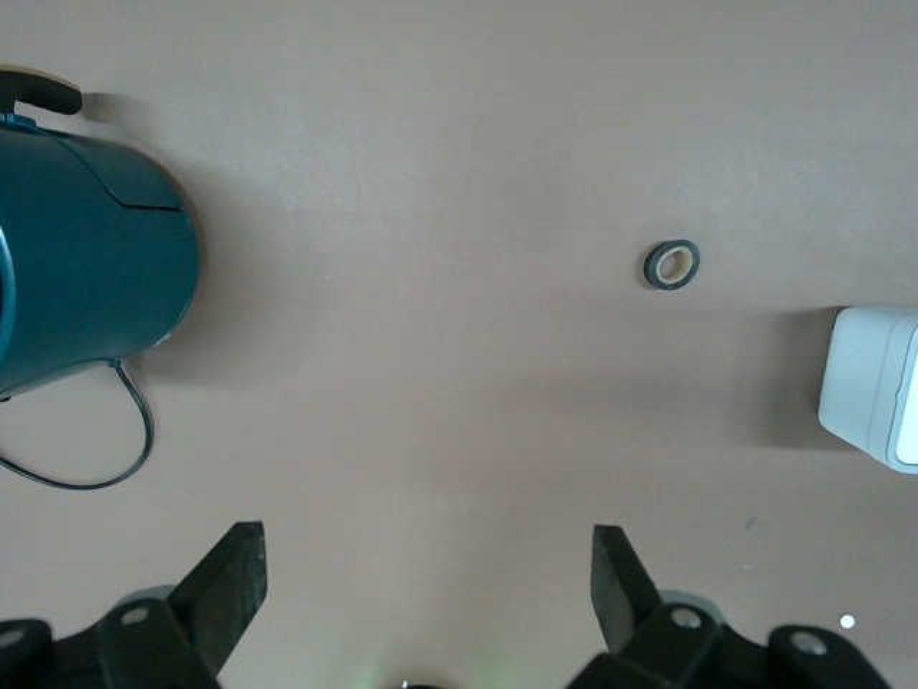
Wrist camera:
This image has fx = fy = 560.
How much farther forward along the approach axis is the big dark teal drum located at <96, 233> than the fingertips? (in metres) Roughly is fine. ~0.29m
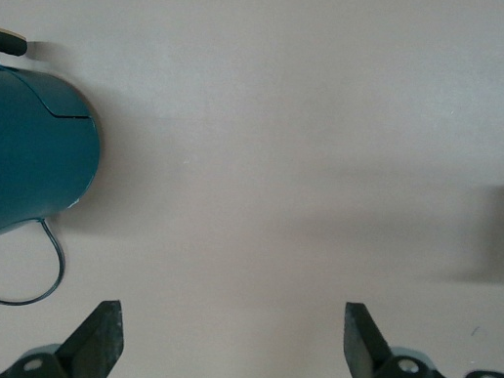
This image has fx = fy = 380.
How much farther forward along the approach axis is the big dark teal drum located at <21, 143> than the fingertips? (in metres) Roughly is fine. ~0.26m
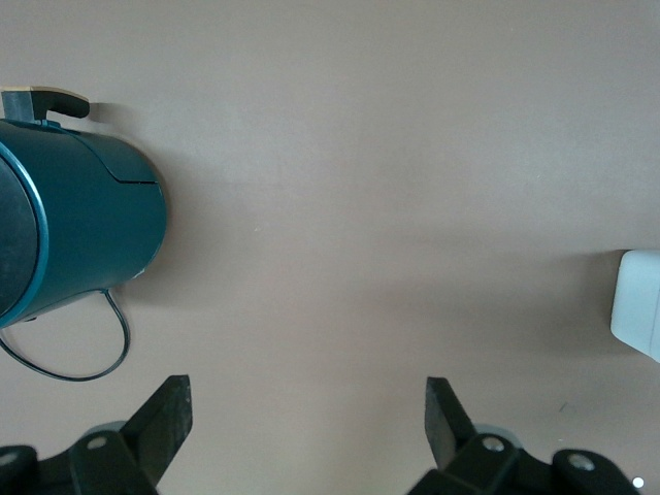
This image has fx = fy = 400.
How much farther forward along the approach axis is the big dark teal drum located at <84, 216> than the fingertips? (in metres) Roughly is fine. ~0.26m
